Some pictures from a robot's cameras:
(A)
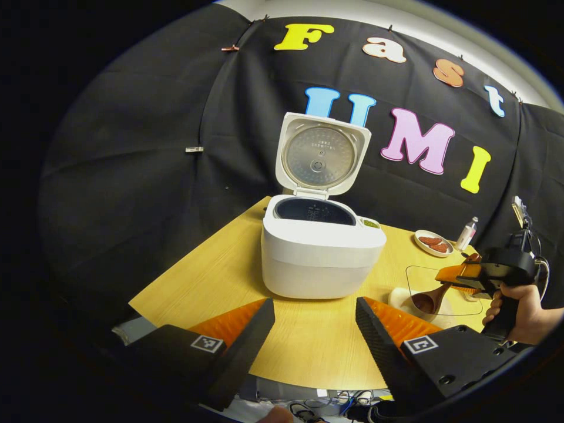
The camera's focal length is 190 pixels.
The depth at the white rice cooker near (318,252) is 10.9 in.
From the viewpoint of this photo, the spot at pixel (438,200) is 27.2 in away.
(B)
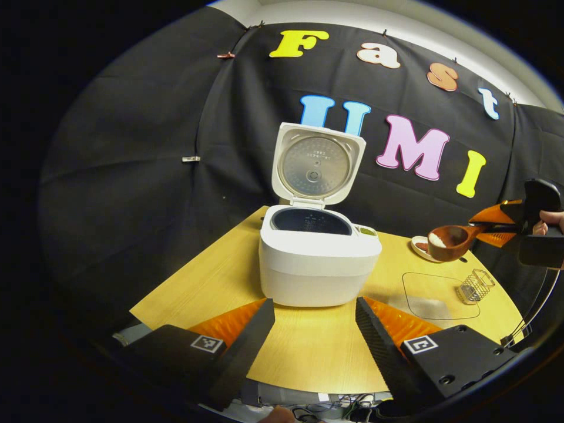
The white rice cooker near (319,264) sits 11.1 in from the camera.
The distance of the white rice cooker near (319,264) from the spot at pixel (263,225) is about 7.1 in.
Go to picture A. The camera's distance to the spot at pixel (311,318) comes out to 11.8 in.
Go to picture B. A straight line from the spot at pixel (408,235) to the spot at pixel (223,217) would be 39.2 in long.
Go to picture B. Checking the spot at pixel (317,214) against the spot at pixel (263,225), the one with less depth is the spot at pixel (263,225).
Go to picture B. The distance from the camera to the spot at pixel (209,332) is 3.5 in.
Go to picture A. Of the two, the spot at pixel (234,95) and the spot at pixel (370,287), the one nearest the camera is the spot at pixel (370,287).
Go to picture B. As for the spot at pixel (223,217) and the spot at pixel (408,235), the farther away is the spot at pixel (223,217).
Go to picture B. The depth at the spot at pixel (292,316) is 12.6 in.
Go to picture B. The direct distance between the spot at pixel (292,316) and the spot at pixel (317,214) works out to 12.8 in.
